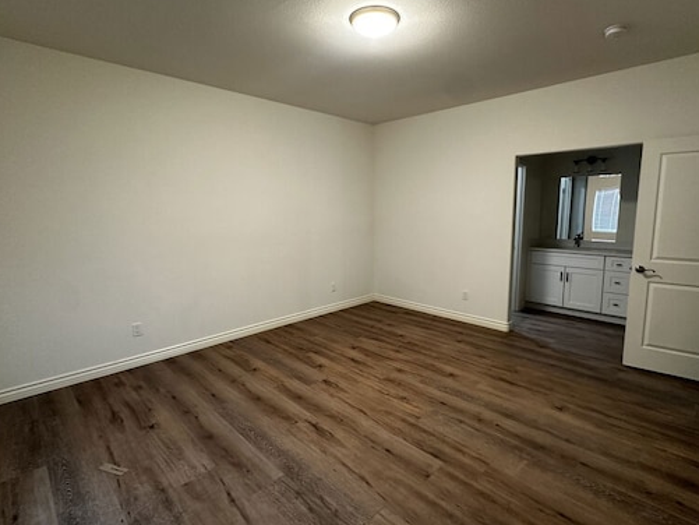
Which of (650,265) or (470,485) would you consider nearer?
(470,485)

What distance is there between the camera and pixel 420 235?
4823 mm

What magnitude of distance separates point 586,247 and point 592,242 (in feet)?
0.38

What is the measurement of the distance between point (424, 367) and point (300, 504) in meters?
1.73

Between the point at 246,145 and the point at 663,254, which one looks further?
the point at 246,145

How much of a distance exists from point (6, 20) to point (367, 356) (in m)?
3.61

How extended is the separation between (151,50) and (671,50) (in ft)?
13.2

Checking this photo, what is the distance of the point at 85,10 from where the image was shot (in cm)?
226

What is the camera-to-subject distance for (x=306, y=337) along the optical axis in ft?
13.4

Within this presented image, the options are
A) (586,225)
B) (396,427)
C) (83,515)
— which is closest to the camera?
(83,515)

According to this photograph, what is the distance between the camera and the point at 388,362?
11.0 feet

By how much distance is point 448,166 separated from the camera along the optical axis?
439cm

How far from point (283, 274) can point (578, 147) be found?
3.50 meters

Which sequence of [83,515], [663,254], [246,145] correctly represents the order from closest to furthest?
[83,515] < [663,254] < [246,145]

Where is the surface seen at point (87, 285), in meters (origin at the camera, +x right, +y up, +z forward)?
(-2.17, -0.19, 3.10)

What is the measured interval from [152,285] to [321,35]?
8.66ft

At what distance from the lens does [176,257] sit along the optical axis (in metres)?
3.58

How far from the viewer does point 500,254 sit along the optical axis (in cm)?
400

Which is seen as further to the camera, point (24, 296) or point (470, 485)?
point (24, 296)

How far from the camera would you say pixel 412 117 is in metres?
4.72

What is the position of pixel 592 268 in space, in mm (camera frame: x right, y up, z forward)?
(3181, -80, 4378)

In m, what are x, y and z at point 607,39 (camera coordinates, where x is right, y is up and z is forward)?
(1.88, 1.61, 2.40)

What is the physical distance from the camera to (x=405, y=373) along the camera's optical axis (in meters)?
3.11
